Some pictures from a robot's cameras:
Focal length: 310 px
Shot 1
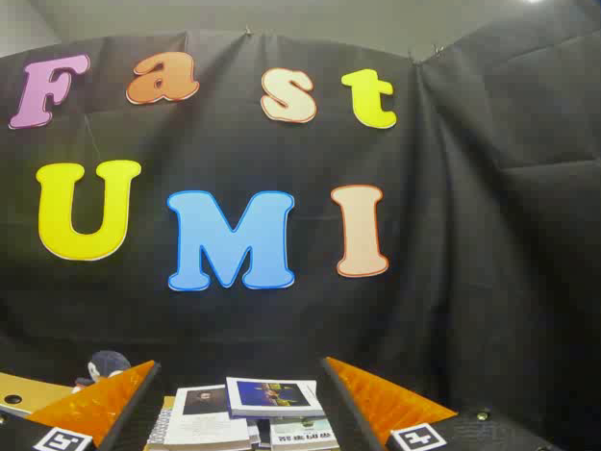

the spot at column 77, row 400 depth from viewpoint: 78 mm
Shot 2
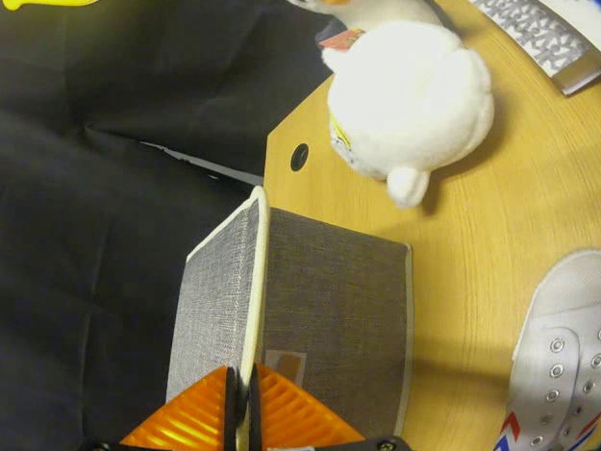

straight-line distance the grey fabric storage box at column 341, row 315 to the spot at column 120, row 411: 846 mm
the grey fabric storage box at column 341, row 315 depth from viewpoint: 206 mm
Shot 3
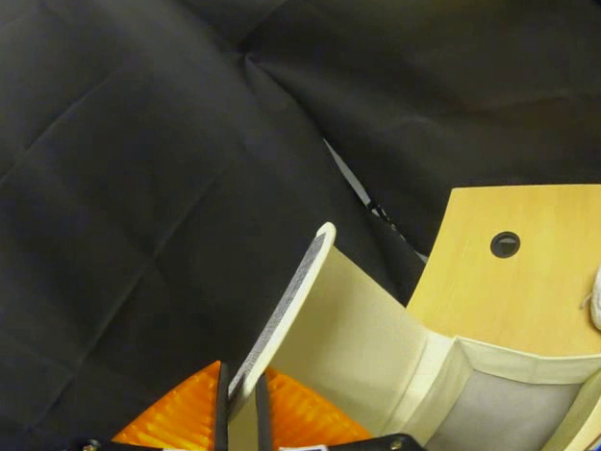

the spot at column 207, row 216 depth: 673 mm
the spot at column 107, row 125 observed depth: 537 mm
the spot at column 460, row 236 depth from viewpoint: 566 mm
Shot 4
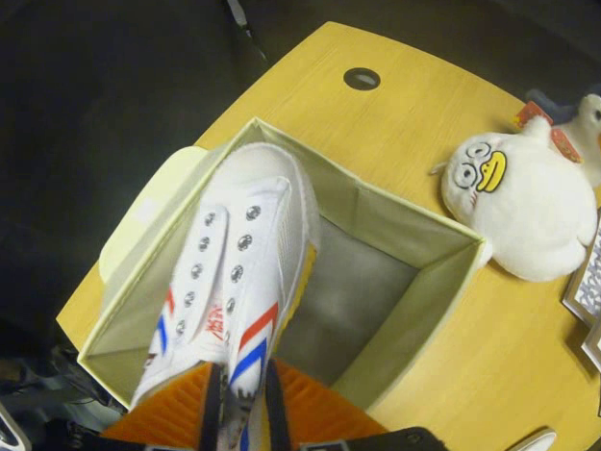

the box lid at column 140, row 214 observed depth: 435 mm
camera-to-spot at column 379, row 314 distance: 324 mm
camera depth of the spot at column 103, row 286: 390 mm
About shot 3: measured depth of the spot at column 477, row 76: 433 mm
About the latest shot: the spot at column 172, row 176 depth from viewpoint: 452 mm
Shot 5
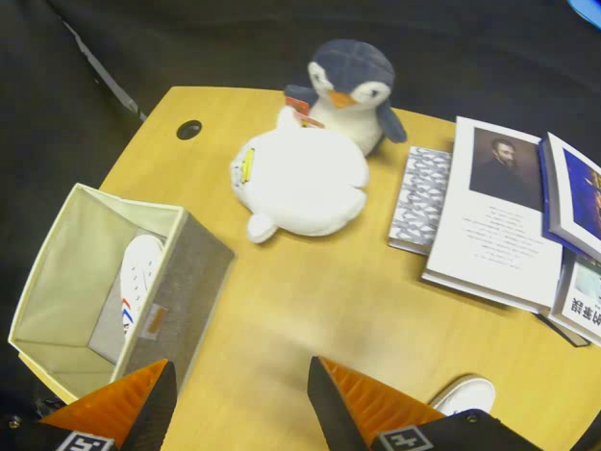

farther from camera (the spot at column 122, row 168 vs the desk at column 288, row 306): the spot at column 122, row 168
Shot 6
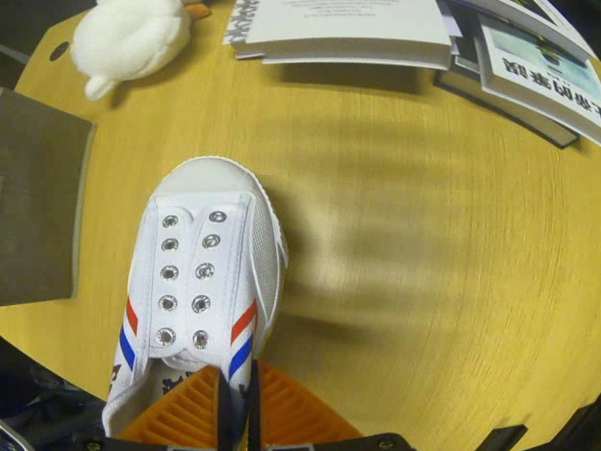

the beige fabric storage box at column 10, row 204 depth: 218 mm
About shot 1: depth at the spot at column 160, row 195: 785 mm
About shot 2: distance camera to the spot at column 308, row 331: 184 mm
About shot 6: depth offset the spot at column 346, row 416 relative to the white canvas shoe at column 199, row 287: 110 mm
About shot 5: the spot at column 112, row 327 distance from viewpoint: 403 mm
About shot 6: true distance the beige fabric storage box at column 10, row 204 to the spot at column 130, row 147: 168 mm
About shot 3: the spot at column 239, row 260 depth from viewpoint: 718 mm
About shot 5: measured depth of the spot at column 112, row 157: 914 mm
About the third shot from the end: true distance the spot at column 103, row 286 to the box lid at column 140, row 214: 138 mm
